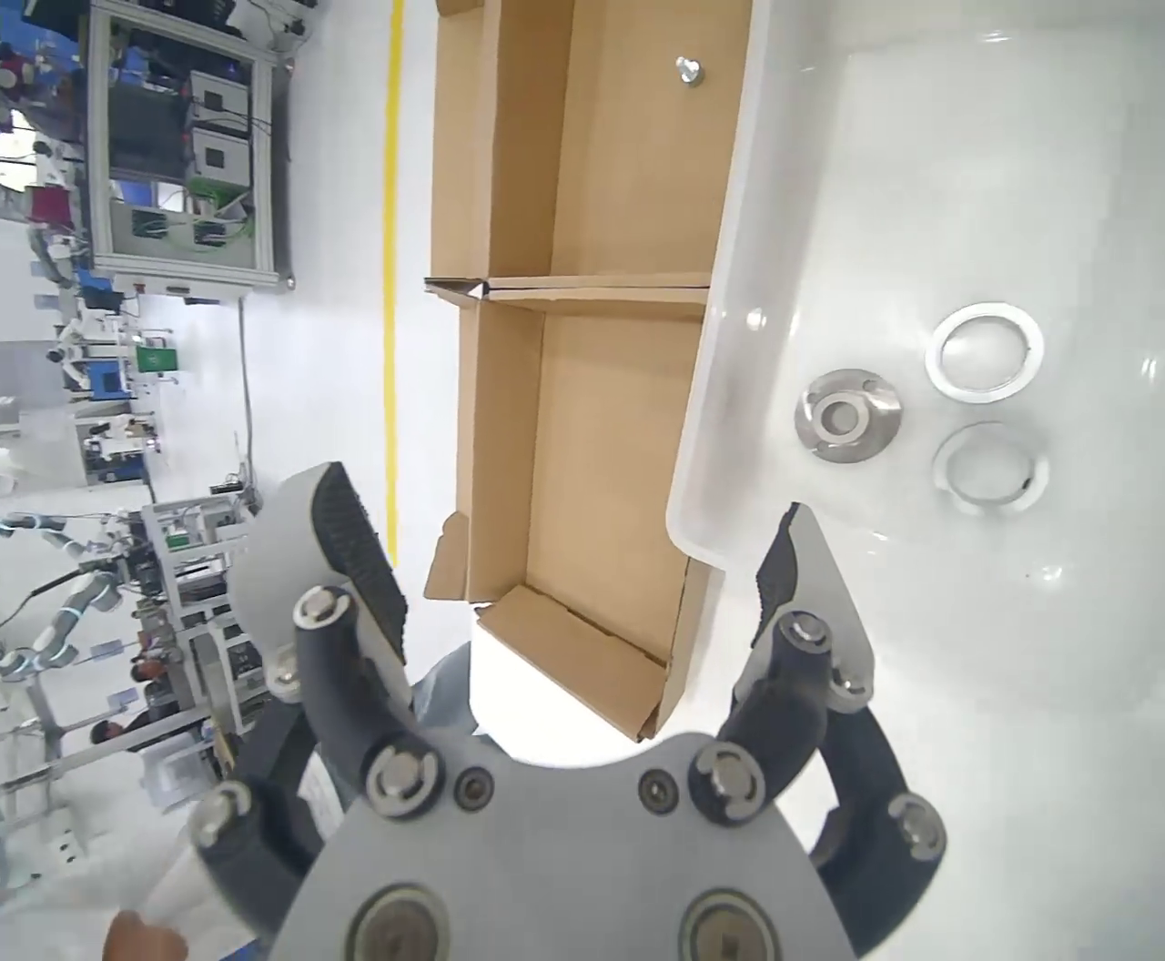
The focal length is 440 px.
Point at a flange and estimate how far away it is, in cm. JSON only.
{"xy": [846, 416], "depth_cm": 24.4}
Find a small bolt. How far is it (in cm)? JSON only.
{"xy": [688, 69], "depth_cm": 27.0}
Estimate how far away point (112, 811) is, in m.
3.223
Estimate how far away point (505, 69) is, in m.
0.314
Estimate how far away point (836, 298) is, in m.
0.251
